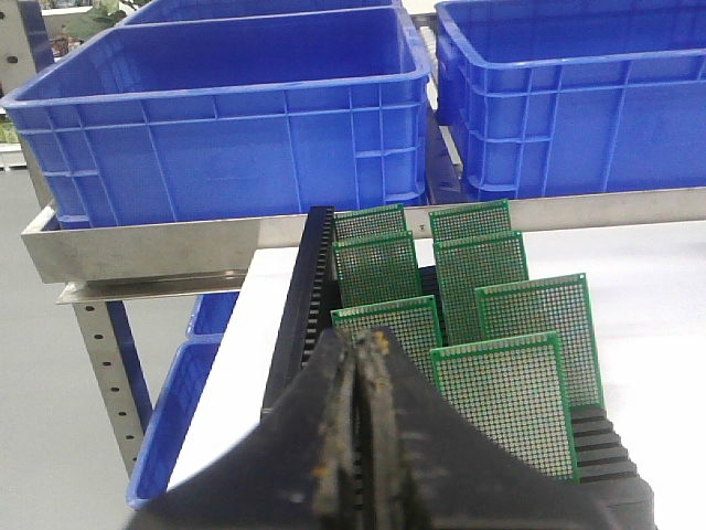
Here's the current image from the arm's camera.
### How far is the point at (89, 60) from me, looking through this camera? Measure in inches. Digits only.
26.9

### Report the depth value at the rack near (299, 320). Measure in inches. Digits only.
11.8

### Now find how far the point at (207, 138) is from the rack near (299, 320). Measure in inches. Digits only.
12.3

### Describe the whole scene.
Several green perforated circuit boards stand in a black slotted holder on a white surface. Behind them, large blue plastic bins sit on a metal shelf, and more blue bins are visible lower down on the left. The dark, blurry gripper reaches in from the bottom of the picture.

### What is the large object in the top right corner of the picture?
A blue plastic bin

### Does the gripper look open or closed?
It looks closed.

